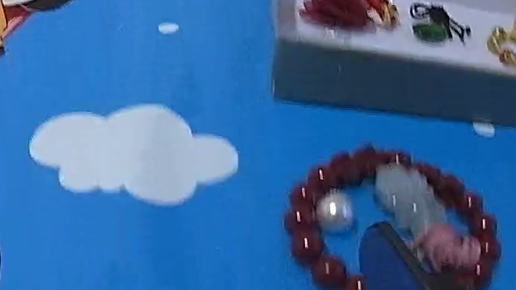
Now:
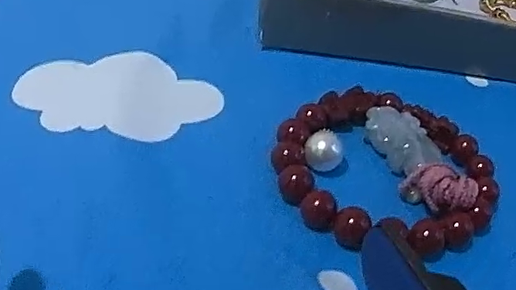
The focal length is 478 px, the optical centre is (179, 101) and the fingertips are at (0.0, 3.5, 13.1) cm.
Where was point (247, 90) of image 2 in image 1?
[261, 147]
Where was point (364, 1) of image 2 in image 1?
[375, 55]
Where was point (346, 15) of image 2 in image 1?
[357, 67]
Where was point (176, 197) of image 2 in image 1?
[194, 259]
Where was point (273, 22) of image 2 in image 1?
[285, 75]
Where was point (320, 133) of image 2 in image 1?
[331, 194]
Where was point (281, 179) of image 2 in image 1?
[294, 242]
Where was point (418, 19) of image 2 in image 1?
[427, 71]
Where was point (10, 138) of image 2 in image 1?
[30, 195]
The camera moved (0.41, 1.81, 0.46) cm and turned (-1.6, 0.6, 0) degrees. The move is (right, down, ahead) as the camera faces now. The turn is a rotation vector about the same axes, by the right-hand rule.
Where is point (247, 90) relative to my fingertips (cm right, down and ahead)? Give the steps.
Same point in image 1: (261, 147)
Lens distortion: small
Corrected for the turn = (261, 147) rotated by (1.6, -0.6, 0) degrees = (256, 133)
Disparity in y = 133 - 90 = 43 px
Pixels from centre = 133 - 101 = 32 px
Depth = (focal length * move down - pixels from centre * move ahead) / disparity = (478 * 1.81 - 32 * 0.46) / 43 = (865.18 - 14.72) / 43 = 850.46 / 43 = 19.8 cm
Right of the camera = (x - centre x) * depth / focal length = (247 - 179) * 19.8 / 478 = 2.8 cm
Down from the camera = (y - centre y) * depth / focal length = (90 - 101) * 19.8 / 478 = -0.5 cm
From the fingertips = (right, down, depth) - fingertips = (2.8, -0.5, 19.8) - (0.0, 3.5, 13.1) = (2.8, -4.0, 6.7) cm
Would the fingertips close on that exact spot? no
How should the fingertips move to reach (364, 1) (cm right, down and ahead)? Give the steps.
Same point in image 1: (375, 55)
Lens distortion: too large to triangulate
Depth by eye ~ 19.6 cm
Right of the camera ~ 8.2 cm
Down from the camera ~ -4.4 cm
From the fingertips = (right, down, depth) - fingertips = (8.2, -4.4, 19.6) - (0.0, 3.5, 13.1) = (8.2, -7.9, 6.5) cm
Would the fingertips close on that exact spot? no
